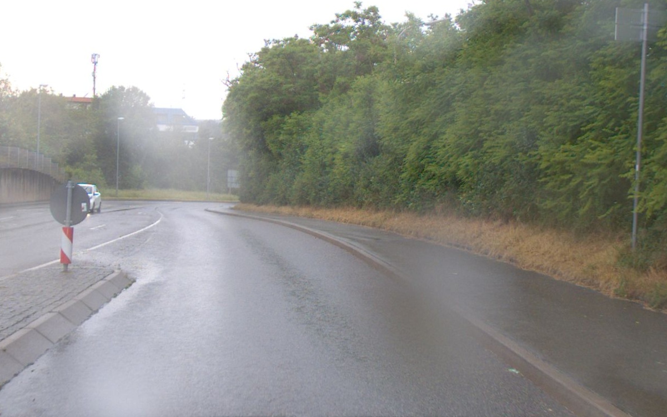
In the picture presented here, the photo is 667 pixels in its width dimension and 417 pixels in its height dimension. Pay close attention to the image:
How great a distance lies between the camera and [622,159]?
530 inches

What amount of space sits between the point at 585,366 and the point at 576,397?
0.60 metres

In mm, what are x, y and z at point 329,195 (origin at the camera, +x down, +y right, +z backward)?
(-566, -179, -41704)

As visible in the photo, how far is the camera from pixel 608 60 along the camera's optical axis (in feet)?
46.6

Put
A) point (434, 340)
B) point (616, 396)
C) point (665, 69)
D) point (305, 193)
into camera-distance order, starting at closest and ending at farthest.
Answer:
point (616, 396)
point (434, 340)
point (665, 69)
point (305, 193)

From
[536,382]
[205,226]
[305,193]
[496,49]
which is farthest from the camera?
[305,193]

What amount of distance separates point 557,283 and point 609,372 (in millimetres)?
5961

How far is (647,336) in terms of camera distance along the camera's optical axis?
8.27m

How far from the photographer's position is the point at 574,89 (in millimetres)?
15504

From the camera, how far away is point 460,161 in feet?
74.6

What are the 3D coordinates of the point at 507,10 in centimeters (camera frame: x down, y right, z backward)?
(-517, 477, -2453)

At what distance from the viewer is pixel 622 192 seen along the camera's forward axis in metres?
13.7

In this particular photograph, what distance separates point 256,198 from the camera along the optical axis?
6351 centimetres

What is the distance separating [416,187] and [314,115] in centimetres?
2671

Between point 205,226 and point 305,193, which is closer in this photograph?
point 205,226

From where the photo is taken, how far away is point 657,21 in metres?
12.0

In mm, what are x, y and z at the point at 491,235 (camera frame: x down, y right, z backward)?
(542, 3300, -18875)

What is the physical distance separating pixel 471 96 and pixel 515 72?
3168 mm

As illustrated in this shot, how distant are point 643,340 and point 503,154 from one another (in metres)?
10.8

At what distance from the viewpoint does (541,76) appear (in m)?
18.2

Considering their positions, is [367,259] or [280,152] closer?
[367,259]

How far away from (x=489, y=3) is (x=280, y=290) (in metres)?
16.5

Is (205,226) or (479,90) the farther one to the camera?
(479,90)
